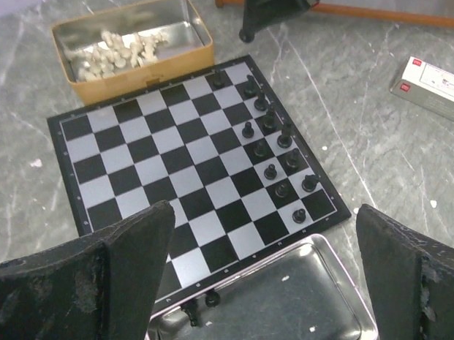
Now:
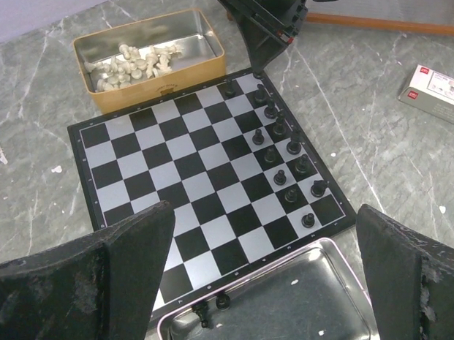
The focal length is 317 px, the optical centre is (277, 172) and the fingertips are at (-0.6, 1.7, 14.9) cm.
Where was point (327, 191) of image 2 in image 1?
[319, 185]
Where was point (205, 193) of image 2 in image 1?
[194, 188]
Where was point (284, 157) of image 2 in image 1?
[274, 151]
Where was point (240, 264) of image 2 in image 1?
[229, 261]
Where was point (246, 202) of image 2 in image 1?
[235, 197]
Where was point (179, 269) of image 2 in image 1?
[167, 267]
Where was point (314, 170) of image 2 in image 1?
[305, 164]
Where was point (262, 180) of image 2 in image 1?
[251, 175]
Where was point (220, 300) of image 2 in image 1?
[210, 298]
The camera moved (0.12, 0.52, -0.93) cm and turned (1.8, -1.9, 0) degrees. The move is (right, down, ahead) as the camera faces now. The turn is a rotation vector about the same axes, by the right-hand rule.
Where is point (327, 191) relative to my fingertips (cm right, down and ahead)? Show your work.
Match in image 1: (319, 185)
Lens distortion: small
Without the rotation = (319, 185) rotated by (-1.8, 1.9, 0) degrees = (330, 195)
Disparity in y = 195 − 191 = 4 px, too small to triangulate
Depth by eye ≈ 39.5 cm
Right of the camera = (x − centre x) × depth ÷ focal length = (327 − 277) × 39.5 ÷ 317 = 6.2 cm
Down from the camera = (y − centre y) × depth ÷ focal length = (191 − 172) × 39.5 ÷ 317 = 2.4 cm
Offset = (right, down, depth) − fingertips = (6.2, 2.4, 39.5) − (-0.6, 1.7, 14.9) = (6.8, 0.7, 24.6) cm
Would closing now pinch that exact spot? no
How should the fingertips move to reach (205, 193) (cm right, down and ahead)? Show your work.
Match in image 1: (194, 188)
Lens distortion: small
Without the rotation = (194, 188) rotated by (-1.8, 1.9, 0) degrees = (205, 198)
Disparity in y = 198 − 193 = 5 px, too small to triangulate
Depth by eye ≈ 38.3 cm
Right of the camera = (x − centre x) × depth ÷ focal length = (205 − 277) × 38.3 ÷ 317 = -8.7 cm
Down from the camera = (y − centre y) × depth ÷ focal length = (193 − 172) × 38.3 ÷ 317 = 2.5 cm
Offset = (right, down, depth) − fingertips = (-8.7, 2.5, 38.3) − (-0.6, 1.7, 14.9) = (-8.1, 0.8, 23.4) cm
Would closing now pinch that exact spot? no
